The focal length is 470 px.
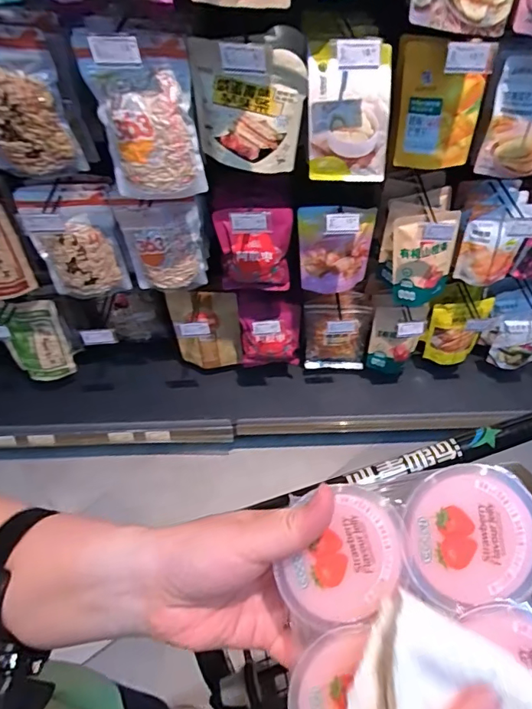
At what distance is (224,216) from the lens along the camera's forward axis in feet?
3.434

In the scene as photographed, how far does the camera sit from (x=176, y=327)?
51.11 inches

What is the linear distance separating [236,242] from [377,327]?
1.767 feet

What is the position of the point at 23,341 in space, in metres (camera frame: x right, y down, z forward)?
(-0.672, -0.044, 1.530)

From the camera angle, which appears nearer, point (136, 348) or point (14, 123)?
point (14, 123)

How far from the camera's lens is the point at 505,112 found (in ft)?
2.771

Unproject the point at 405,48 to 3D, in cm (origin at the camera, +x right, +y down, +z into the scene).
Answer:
(26.1, -56.4, 81.9)

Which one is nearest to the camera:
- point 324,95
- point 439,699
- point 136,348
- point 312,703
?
point 439,699

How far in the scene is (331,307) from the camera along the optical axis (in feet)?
4.450

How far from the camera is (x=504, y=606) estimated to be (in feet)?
0.719

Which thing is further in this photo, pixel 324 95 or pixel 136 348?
pixel 136 348

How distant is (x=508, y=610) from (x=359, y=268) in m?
1.066

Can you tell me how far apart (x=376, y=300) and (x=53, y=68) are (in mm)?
938

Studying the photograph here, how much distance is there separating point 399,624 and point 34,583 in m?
0.208

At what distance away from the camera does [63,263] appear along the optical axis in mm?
1232

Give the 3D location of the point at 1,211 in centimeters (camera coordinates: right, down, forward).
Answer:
(-57.4, -32.9, 119.6)

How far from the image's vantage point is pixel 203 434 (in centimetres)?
156.1

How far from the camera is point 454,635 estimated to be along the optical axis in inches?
8.23

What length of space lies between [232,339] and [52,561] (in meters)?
1.224

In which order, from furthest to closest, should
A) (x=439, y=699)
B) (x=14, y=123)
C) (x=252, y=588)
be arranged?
(x=14, y=123) > (x=252, y=588) > (x=439, y=699)

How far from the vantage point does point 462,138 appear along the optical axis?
3.017 feet

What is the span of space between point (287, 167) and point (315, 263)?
268 mm

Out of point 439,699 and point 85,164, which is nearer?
point 439,699
